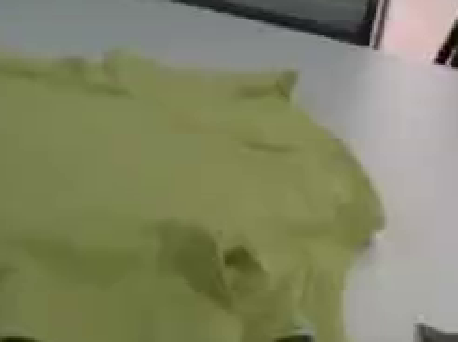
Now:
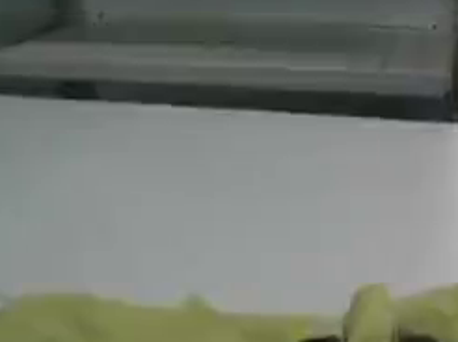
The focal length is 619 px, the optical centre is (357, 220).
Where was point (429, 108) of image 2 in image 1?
[342, 35]
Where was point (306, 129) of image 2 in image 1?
[221, 25]
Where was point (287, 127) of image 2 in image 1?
[204, 20]
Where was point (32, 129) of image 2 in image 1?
out of view
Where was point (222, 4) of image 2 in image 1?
out of view
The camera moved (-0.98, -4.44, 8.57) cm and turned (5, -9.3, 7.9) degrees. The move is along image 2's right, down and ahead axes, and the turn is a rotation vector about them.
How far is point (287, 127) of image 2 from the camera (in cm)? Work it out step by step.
Match in image 1: (204, 20)
Lens distortion: small
Corrected for the turn = (204, 20) rotated by (-5, 9.3, -7.9) degrees = (288, 98)
Parallax in y = 98 − 127 = -29 px
Pixels from centre = 98 − 220 = -122 px
Depth = (focal length × move down − pixels from centre × move ahead) ÷ parallax = (619 × (-4.44) − (-122) × 8.57) ÷ (-29) = (-2748.36 − (-1045.54)) ÷ (-29) = -1702.82 ÷ (-29) = 58.7 cm
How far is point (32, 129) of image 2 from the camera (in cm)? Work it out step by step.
Match in image 1: out of view, so can't triangulate
Depth by eye ≈ 57.5 cm
